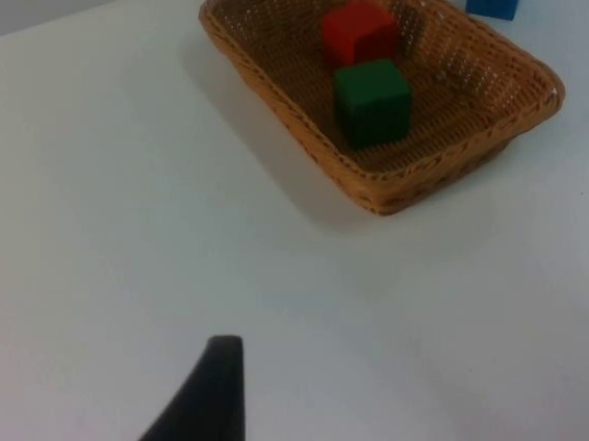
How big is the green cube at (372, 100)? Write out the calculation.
True span ≈ 6.6 cm
Endpoints: (364, 64), (382, 143)
Apparent span = √((382 - 364)² + (143 - 64)²) = 81 px
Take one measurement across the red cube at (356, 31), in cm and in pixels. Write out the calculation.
True span ≈ 6.6 cm
Endpoints: (323, 37), (397, 25)
Apparent span = √((397 - 323)² + (37 - 25)²) = 75 px
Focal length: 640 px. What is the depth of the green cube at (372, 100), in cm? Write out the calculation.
Distance from the camera = focal length × true span / apparent span = 640 × 6.6 / 81 = 52.1 cm
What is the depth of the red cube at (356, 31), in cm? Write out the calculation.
Distance from the camera = focal length × true span / apparent span = 640 × 6.6 / 75 = 56.3 cm
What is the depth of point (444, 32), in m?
0.565
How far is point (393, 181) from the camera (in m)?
0.436
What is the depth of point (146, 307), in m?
0.462
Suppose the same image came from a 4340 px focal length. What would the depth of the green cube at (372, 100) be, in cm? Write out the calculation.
Distance from the camera = focal length × true span / apparent span = 4340 × 6.6 / 81 = 353.6 cm
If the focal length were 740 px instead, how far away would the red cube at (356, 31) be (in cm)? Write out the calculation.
Distance from the camera = focal length × true span / apparent span = 740 × 6.6 / 75 = 65.1 cm
